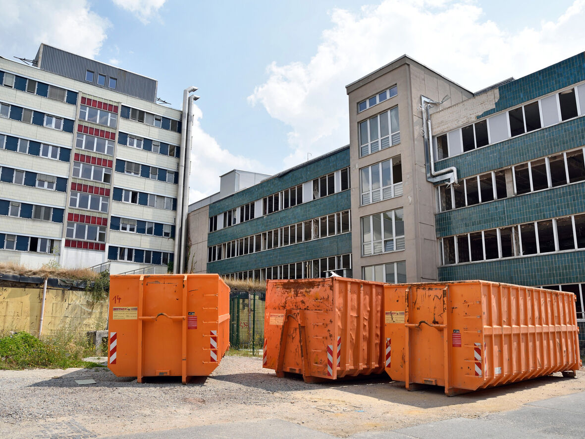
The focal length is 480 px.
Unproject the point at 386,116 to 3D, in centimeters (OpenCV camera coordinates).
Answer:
(529, -584, 2714)

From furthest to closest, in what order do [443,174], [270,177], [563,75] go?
[270,177] > [443,174] > [563,75]

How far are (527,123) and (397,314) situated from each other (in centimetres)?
1503

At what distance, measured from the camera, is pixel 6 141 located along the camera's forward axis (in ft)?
129

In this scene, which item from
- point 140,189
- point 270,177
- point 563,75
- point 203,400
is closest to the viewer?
point 203,400

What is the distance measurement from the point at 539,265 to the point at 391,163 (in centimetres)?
917

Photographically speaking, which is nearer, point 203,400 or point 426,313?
point 203,400

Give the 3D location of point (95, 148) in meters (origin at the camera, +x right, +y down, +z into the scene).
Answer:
(-18.25, -6.60, 44.11)

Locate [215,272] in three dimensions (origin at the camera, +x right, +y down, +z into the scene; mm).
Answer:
(-6768, 4649, 42049)

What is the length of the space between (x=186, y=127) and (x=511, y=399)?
44929 millimetres

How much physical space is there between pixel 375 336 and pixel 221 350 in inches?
166

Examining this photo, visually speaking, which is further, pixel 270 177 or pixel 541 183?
pixel 270 177

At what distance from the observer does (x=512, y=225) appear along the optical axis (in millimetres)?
21479

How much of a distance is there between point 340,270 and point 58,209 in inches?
1059

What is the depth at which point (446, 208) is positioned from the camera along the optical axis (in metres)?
25.0

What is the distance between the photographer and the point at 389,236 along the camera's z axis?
25.6m

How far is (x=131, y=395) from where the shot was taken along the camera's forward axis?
29.3ft

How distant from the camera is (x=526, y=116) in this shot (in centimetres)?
2187

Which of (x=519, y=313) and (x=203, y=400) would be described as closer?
(x=203, y=400)

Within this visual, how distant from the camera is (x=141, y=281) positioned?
34.7ft

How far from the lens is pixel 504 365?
10240 mm

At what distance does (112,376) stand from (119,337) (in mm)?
1492

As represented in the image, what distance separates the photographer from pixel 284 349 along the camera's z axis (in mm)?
12225
